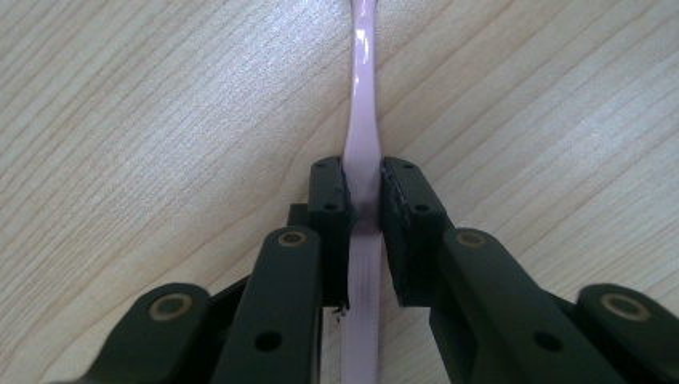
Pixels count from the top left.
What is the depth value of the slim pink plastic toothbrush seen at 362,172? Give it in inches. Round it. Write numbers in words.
four inches
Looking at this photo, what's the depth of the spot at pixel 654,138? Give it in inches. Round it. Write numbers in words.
four inches
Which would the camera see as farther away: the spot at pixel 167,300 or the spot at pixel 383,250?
the spot at pixel 383,250
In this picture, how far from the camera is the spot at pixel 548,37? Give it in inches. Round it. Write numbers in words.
four inches
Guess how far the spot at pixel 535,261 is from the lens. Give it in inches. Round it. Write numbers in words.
five inches
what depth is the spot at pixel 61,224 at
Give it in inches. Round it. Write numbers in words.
four inches
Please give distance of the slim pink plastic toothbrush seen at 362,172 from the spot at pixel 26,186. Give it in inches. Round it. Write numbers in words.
four inches
